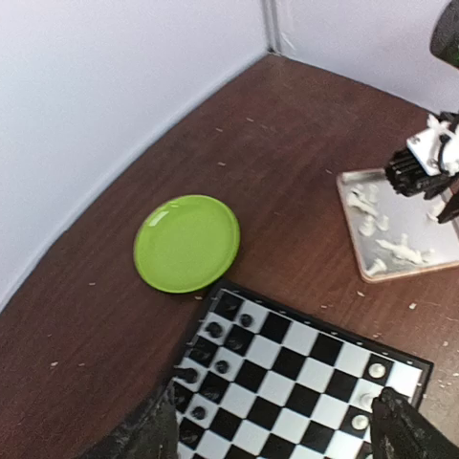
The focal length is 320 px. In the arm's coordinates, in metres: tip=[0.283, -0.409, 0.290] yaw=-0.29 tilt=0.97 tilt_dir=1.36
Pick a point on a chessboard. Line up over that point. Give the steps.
Chessboard: at (273, 382)
Spot straight below the gripper: (300, 411)
Offset right in the picture ≈ -0.029 m
Offset up in the picture ≈ 0.032 m
Picture right, in the arm's axes = (cos(yaw), sin(yaw)) = (cos(-0.29), sin(-0.29)) = (0.958, -0.286)
Picture up, in the arm's axes = (-sin(yaw), cos(yaw)) = (0.286, 0.958)
Move = offset right · picture right + offset up · picture up = -0.029 · (0.958, -0.286) + 0.032 · (0.286, 0.958) = (-0.019, 0.039) m
Goal = tip + move = (0.283, -0.409) + (-0.019, 0.039) = (0.264, -0.370) m
Length of the move = √((-0.019)² + 0.039²) = 0.043 m
Already lined up (within 0.02 m)? 0.043 ≥ 0.02, so no
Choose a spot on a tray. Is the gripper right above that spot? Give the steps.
Tray: at (449, 239)
Spot straight below the gripper: (300, 411)
Offset right in the picture ≈ 0.216 m
Offset up in the picture ≈ 0.207 m
Picture right, in the arm's axes = (cos(yaw), sin(yaw)) = (cos(-0.29), sin(-0.29)) = (0.958, -0.286)
Picture up, in the arm's axes = (-sin(yaw), cos(yaw)) = (0.286, 0.958)
Move = offset right · picture right + offset up · picture up = 0.216 · (0.958, -0.286) + 0.207 · (0.286, 0.958) = (0.266, 0.137) m
Goal = tip + move = (0.283, -0.409) + (0.266, 0.137) = (0.549, -0.272) m
Length of the move = √(0.266² + 0.137²) = 0.299 m
Lined up (within 0.02 m)? 0.299 ≥ 0.02, so no
